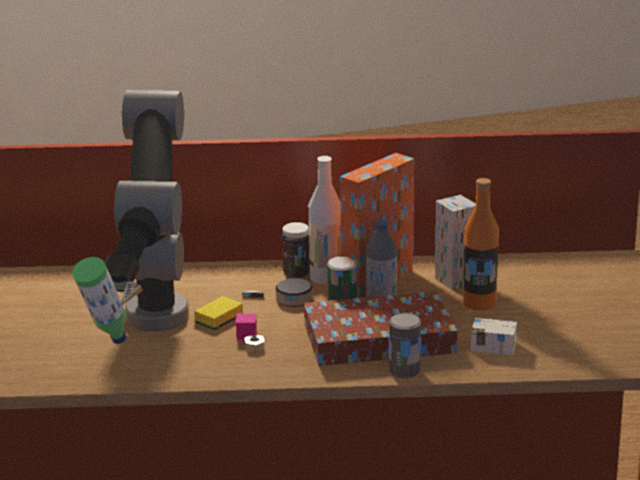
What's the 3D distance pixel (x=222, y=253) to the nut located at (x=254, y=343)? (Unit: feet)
2.0

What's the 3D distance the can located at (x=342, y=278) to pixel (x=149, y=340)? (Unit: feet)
1.5

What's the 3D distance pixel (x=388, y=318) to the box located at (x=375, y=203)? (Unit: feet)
1.0

